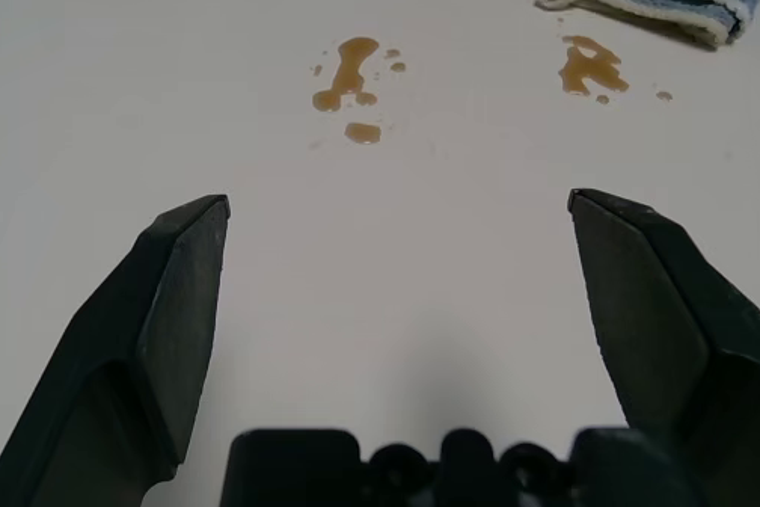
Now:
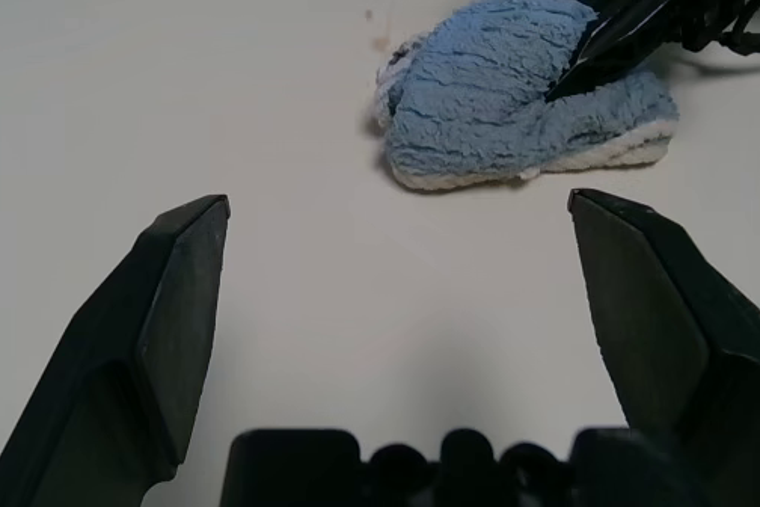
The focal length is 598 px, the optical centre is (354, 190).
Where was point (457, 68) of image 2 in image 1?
moved
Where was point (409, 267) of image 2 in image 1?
[396, 328]
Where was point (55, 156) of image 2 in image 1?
[5, 215]
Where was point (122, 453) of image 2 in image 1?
on the gripper
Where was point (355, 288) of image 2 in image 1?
[339, 353]
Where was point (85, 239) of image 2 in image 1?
[38, 307]
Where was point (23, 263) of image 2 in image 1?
out of view
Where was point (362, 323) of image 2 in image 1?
[349, 392]
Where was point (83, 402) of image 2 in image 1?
on the gripper
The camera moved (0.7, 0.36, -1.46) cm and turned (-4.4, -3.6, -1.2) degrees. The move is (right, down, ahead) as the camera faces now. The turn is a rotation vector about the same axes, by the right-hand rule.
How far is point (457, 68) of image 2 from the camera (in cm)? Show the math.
Match in image 1: it moved, so can't triangulate
Estimated depth: about 25.0 cm
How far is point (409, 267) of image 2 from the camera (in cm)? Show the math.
Match in image 1: (396, 328)
Lens distortion: small
Corrected for the turn = (396, 328) rotated by (4.4, 3.6, 1.2) degrees = (431, 282)
Shift in x = 431 - 409 = 22 px
Pixels from centre = 431 - 354 = 77 px
Depth = (focal length * move right - pixels from centre * move ahead) / shift = (598 * 0.7 - 77 * (-1.46)) / 22 = (418.6 - (-112.42)) / 22 = 531.02 / 22 = 24.1 cm
